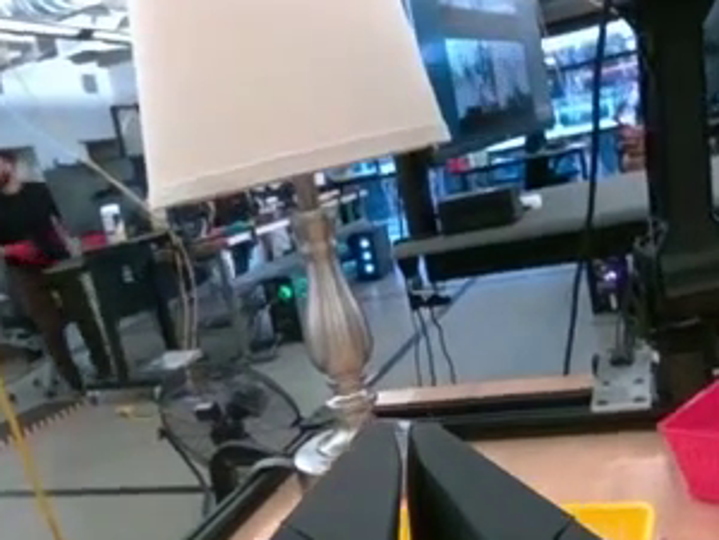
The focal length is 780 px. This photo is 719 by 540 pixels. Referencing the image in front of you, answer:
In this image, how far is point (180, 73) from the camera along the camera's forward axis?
1.941ft

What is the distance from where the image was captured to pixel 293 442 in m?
0.757

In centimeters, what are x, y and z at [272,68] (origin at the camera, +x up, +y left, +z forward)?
(14.7, 6.5, 57.6)

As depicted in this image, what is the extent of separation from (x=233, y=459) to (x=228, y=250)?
11.829ft

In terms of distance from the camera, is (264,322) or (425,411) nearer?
(425,411)

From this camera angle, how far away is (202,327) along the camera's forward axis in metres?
4.147

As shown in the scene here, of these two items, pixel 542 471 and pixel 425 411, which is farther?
pixel 425 411

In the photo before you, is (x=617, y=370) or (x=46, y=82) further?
(x=46, y=82)

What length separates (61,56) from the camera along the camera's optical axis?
510.3cm

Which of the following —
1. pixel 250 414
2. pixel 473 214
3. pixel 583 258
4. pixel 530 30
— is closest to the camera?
pixel 583 258

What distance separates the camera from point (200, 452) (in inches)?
105.11

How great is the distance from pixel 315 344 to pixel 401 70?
0.235m

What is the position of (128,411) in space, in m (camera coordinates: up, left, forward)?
(-0.781, 1.282, 4.183)

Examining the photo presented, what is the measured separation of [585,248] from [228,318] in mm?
3290

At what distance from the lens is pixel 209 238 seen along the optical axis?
168.04 inches

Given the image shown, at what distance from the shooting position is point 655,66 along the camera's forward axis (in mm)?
611

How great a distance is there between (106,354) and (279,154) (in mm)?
3924

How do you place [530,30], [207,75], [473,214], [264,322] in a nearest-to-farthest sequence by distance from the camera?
1. [207,75]
2. [473,214]
3. [530,30]
4. [264,322]

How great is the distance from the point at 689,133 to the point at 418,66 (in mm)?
219

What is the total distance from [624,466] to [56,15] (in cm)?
523.3

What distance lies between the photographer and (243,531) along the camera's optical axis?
63.5 cm

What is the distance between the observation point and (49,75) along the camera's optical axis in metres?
5.086

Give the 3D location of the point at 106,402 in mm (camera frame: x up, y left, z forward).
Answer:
(-749, 1441, 4299)
